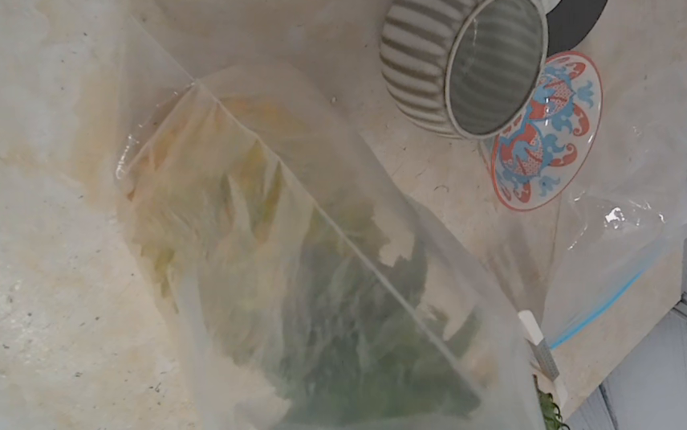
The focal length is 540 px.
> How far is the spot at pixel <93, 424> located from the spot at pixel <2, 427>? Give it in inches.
Around 2 in.
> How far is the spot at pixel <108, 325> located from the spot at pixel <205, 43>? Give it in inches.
Around 7 in.
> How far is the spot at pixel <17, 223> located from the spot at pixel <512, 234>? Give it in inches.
Around 16 in.
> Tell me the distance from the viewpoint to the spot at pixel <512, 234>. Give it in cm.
Around 53 cm.
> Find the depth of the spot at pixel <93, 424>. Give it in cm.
Around 38 cm.
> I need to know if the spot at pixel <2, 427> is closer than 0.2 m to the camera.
No.
